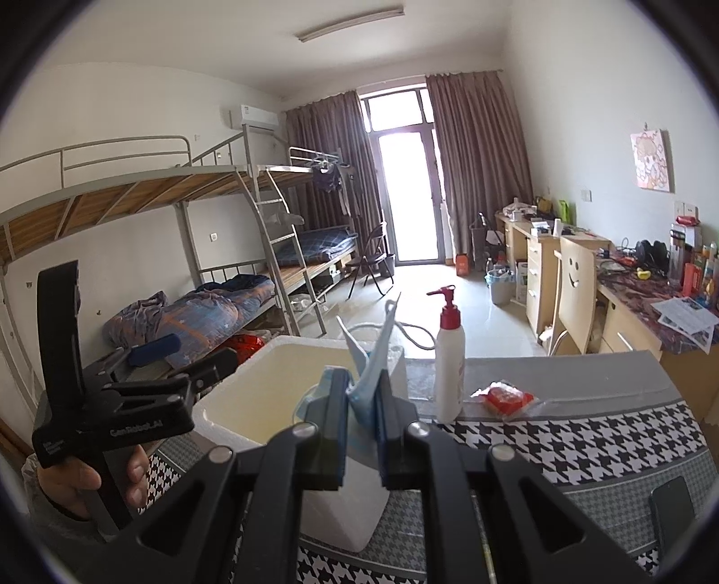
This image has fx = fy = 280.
The spot at pixel (565, 475) and the spot at pixel (491, 151): which is further from the camera?

the spot at pixel (491, 151)

I'd like to know which is nearer the camera: the spot at pixel (330, 220) or the spot at pixel (516, 309).

the spot at pixel (516, 309)

Estimate how far from the lens the spot at pixel (250, 215) is. Roughly is fine. Don't use digits.

three hundred thirteen centimetres

Quick one: depth of the spot at pixel (357, 165)? Roughly is fine. Don't use digits.

three hundred forty-nine centimetres

